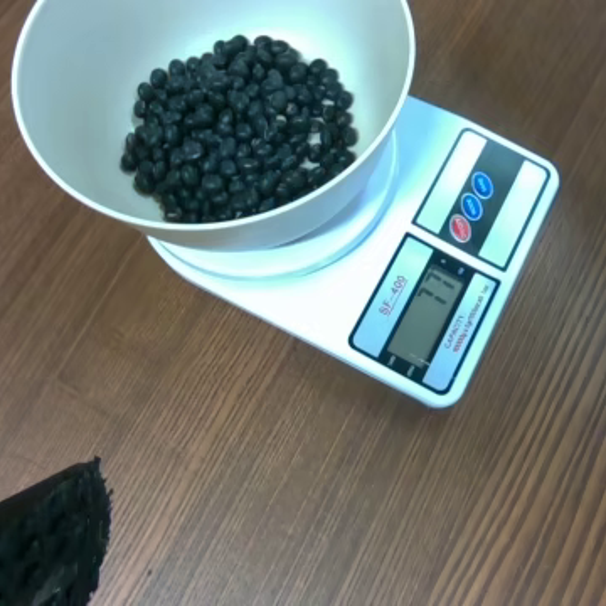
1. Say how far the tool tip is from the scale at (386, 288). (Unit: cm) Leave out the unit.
18.8
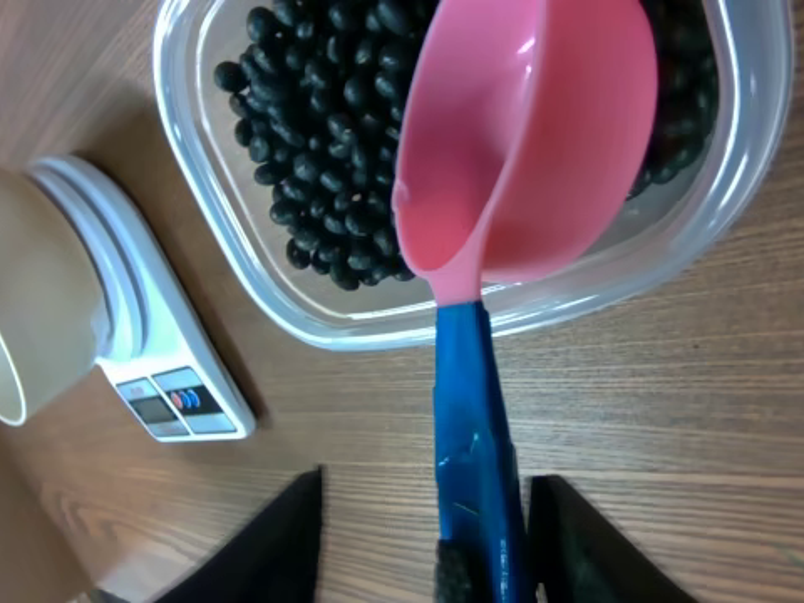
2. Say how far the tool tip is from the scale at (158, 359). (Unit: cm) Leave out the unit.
33.3
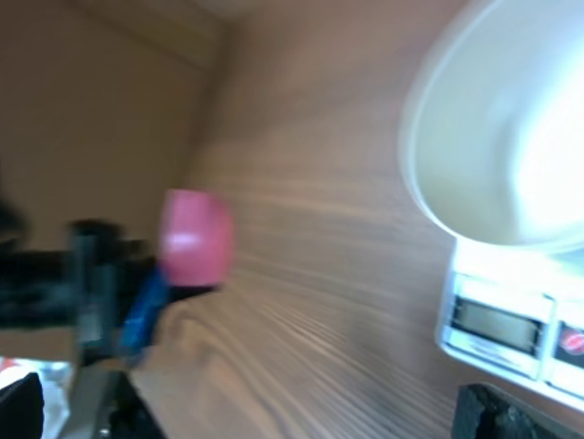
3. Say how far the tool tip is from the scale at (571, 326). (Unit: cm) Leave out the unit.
25.4
